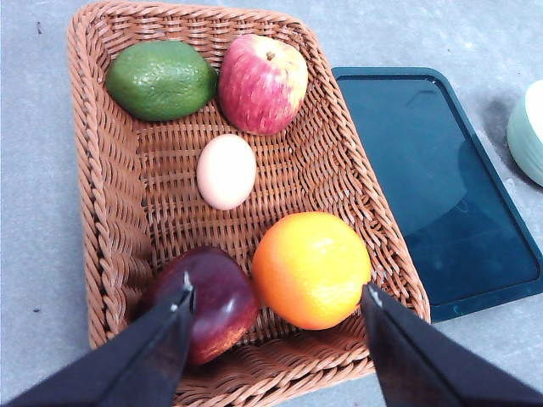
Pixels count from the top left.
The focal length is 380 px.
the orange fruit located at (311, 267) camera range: 232 millimeters
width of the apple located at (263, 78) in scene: 66 millimeters
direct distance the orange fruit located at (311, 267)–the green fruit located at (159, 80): 172 millimeters
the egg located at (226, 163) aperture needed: 42 millimeters
